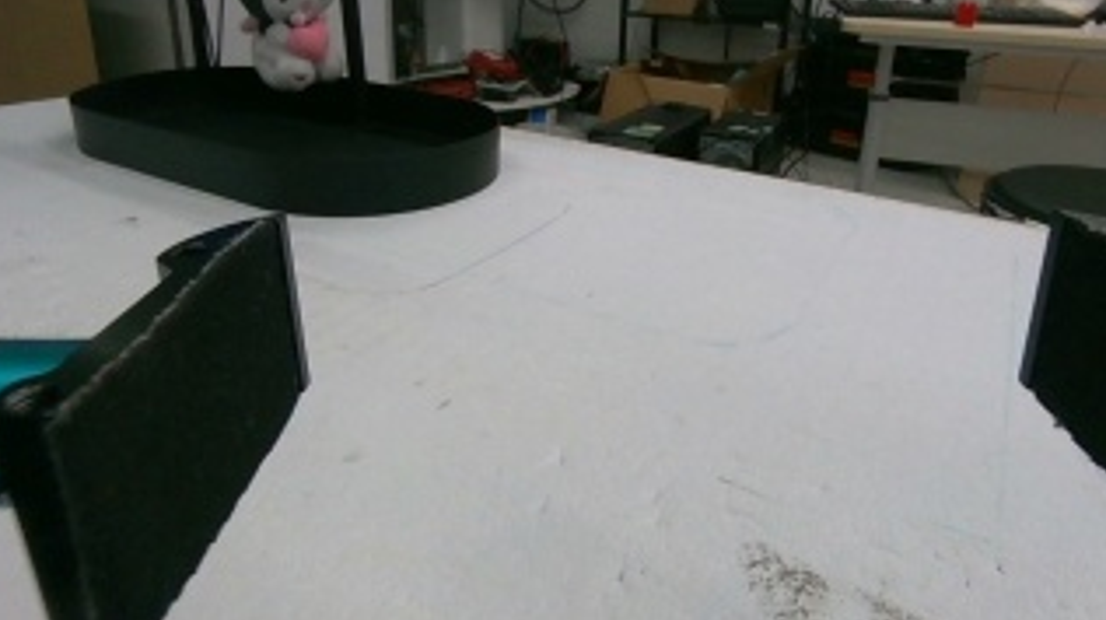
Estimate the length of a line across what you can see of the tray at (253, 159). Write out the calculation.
Physical size ≈ 24.8 cm
Edges: (76, 116), (496, 167)
Apparent size = √((496 − 76)² + (167 − 116)²) = 423 px
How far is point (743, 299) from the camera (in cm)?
30.0
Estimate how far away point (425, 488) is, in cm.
19.3
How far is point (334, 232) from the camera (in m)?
0.353
